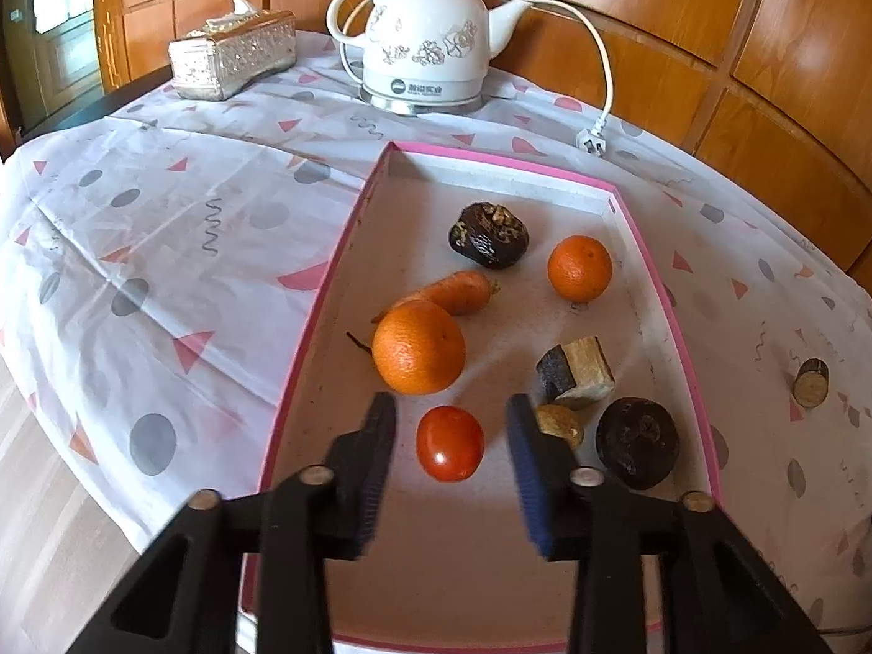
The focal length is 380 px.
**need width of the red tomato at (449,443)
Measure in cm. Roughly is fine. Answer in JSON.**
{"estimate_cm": 3}

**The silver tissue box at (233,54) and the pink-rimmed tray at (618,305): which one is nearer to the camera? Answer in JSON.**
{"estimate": "pink-rimmed tray"}

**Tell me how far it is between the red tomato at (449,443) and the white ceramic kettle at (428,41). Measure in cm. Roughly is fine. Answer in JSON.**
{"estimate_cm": 37}

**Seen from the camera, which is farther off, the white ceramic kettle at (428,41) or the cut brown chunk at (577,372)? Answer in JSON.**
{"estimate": "white ceramic kettle"}

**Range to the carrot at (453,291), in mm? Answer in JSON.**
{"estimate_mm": 193}

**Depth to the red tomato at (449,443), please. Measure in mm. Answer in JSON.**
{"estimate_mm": 135}

